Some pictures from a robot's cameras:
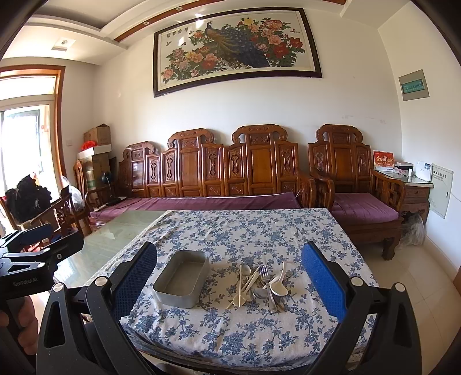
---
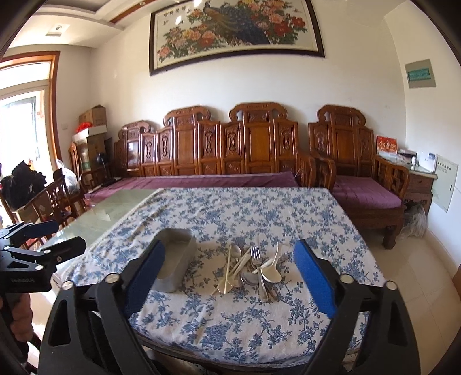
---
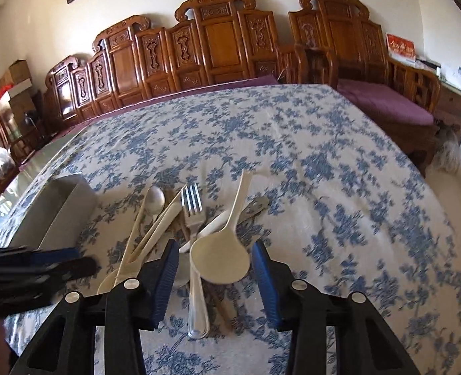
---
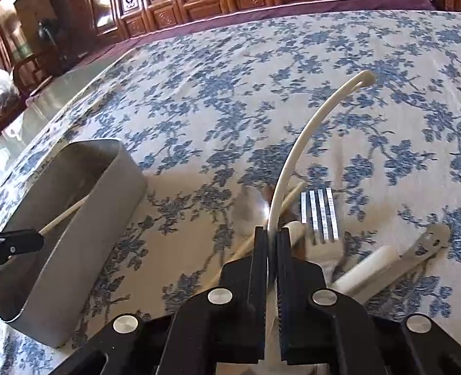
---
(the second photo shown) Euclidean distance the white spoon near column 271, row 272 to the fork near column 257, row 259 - 0.07 metres
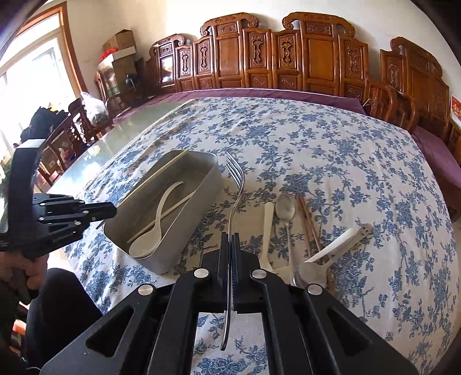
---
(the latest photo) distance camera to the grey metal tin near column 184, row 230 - 0.24 metres
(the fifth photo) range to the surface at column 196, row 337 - 0.16 metres
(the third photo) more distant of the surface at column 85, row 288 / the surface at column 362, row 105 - The surface at column 362, row 105
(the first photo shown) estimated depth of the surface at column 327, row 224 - 0.75 metres
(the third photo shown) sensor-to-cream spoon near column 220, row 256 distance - 0.18 metres
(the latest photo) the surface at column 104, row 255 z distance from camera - 0.25 metres
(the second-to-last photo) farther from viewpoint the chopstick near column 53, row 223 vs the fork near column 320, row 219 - The chopstick
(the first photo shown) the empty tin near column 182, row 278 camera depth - 0.52 metres
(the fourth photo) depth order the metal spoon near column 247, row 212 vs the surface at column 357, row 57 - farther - The surface at column 357, row 57
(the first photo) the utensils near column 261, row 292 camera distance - 0.43 metres
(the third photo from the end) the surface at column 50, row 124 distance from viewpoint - 1.38 metres
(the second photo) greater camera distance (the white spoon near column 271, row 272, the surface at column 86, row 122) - The surface at column 86, row 122
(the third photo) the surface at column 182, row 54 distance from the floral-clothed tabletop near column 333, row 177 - 1.28 metres
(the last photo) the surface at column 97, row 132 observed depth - 1.31 metres
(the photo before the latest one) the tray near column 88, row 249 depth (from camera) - 0.24 metres
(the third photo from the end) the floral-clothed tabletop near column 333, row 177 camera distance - 0.26 metres
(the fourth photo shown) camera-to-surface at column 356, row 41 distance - 0.40 metres
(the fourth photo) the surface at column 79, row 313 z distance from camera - 0.22 metres
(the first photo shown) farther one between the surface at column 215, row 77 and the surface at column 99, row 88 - The surface at column 99, row 88
